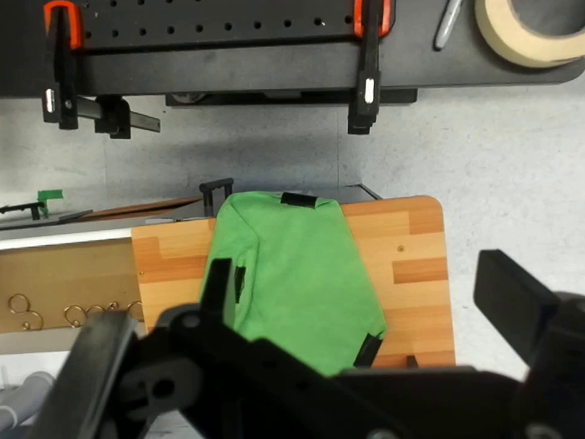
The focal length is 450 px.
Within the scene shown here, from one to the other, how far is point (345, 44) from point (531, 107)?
85.8 centimetres

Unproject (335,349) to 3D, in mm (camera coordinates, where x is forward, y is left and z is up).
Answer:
(575, -55, -167)

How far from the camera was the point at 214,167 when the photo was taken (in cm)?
116.4

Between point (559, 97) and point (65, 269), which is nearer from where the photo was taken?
point (65, 269)

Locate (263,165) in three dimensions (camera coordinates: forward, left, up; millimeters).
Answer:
(1147, 75, 139)

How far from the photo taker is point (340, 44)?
37.4 centimetres

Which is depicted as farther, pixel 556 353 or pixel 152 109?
pixel 152 109

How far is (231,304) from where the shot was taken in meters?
0.141

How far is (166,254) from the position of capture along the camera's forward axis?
23.35 inches

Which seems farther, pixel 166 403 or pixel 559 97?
pixel 559 97

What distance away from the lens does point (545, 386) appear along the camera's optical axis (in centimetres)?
8.1

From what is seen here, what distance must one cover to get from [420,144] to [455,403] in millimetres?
1065

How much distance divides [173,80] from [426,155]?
0.819 m

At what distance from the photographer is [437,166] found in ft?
3.586

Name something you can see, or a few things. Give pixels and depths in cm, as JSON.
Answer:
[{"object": "black worktable", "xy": [237, 66], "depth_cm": 38.8}]

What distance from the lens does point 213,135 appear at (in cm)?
115.5

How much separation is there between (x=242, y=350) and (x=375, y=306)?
492 millimetres

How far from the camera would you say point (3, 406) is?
1.938ft
